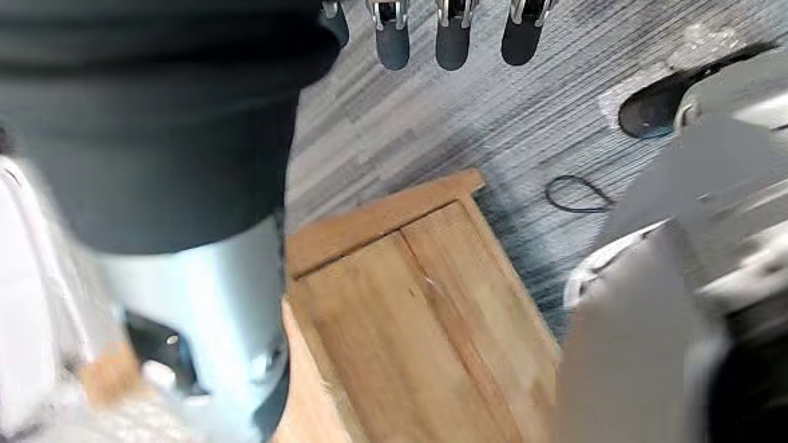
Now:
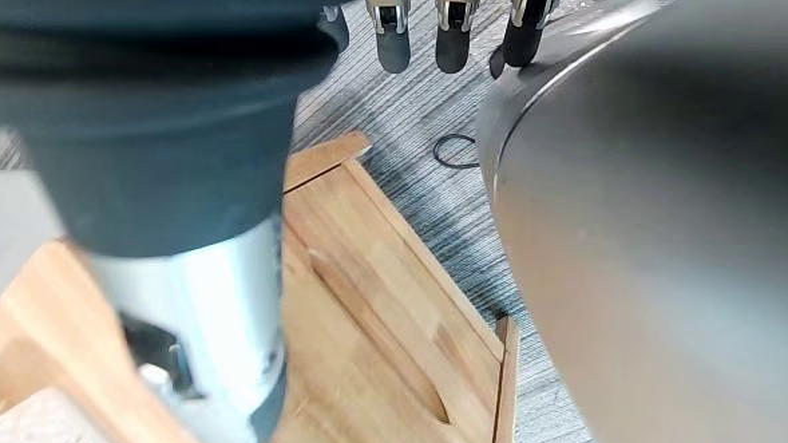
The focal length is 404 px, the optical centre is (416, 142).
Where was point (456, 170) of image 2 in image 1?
[570, 219]
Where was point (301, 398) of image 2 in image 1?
[409, 419]
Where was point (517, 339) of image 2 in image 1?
hidden
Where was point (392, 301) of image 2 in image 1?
[494, 343]
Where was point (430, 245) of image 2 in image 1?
[531, 292]
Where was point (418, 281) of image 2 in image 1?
[519, 328]
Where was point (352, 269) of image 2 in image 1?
[461, 304]
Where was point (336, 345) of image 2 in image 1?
[443, 376]
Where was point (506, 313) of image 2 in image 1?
hidden
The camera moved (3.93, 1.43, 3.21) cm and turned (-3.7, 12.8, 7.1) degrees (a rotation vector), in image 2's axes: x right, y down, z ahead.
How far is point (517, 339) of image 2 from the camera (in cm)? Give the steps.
Match in image 1: hidden, so can't triangulate
Depth ≈ 66.5 cm
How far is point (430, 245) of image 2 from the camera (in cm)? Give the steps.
Match in image 1: (531, 292)
Lens distortion: small
With the camera's turn undone = (531, 292) rotated by (3.7, -12.8, -7.1) degrees = (451, 249)
Parallax in x = 451 − 430 = 21 px
Pixels from centre = 451 − 416 = 35 px
Depth = (focal length × move right − pixels from centre × move ahead) / parallax = (404 × 3.93 − 35 × 3.21) / 21 = (1587.72 − 112.35) / 21 = 1475.37 / 21 = 70.3 cm
